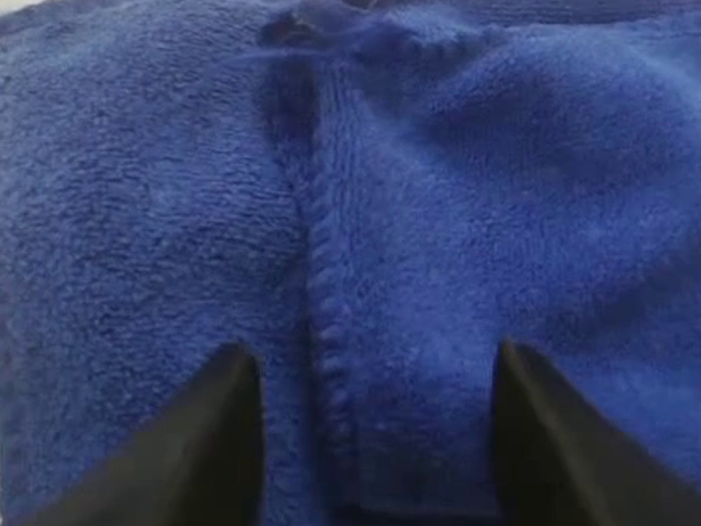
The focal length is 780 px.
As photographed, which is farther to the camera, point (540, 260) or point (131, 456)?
point (540, 260)

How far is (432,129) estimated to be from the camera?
0.140 m

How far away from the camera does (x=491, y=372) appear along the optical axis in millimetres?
129

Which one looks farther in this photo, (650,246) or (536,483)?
(650,246)

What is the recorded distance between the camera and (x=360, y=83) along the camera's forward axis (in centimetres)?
13.9

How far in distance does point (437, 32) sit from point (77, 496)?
0.323 ft

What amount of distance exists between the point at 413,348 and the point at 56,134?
0.069 metres

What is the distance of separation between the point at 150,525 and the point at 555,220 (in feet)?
0.293

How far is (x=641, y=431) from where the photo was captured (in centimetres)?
13.2

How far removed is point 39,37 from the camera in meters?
0.143

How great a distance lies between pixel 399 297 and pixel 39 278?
57 millimetres

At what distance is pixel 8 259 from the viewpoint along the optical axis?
125 mm

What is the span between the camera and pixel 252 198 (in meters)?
0.131

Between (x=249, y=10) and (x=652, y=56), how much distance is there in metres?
0.076

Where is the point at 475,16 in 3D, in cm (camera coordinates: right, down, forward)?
(2.4, -4.7, 14.7)

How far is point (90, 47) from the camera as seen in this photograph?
0.139 metres

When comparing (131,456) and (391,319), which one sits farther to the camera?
(391,319)

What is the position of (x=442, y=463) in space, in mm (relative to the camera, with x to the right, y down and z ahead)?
(14, 31, 126)

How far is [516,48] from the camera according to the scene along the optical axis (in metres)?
0.138

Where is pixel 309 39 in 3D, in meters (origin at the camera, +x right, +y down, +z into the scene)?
(-0.007, -0.041, 0.139)

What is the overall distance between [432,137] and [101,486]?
0.083 meters
